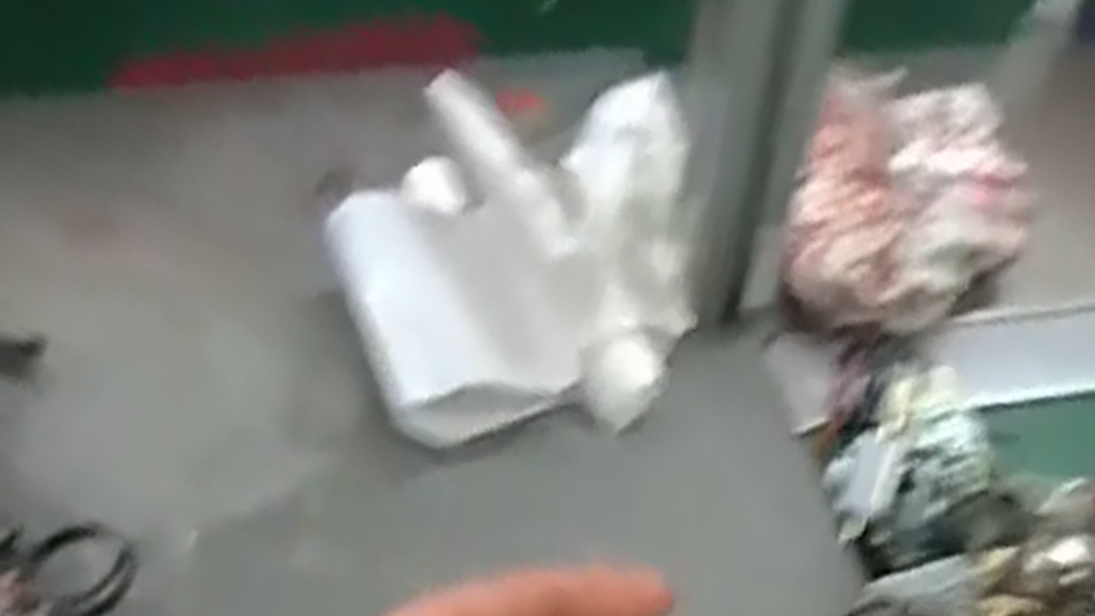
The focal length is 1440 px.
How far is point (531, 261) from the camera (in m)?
0.546
